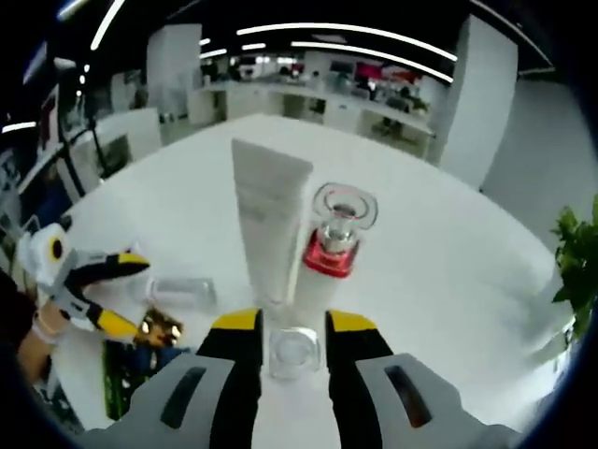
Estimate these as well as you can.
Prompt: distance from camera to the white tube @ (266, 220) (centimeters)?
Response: 12.6 cm

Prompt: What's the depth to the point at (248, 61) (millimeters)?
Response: 2865 mm

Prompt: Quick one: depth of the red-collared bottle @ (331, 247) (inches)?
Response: 4.6 in

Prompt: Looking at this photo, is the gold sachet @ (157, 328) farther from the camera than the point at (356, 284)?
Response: no

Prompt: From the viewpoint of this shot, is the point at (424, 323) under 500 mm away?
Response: yes

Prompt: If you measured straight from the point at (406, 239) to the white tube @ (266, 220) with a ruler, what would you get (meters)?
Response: 0.327 m

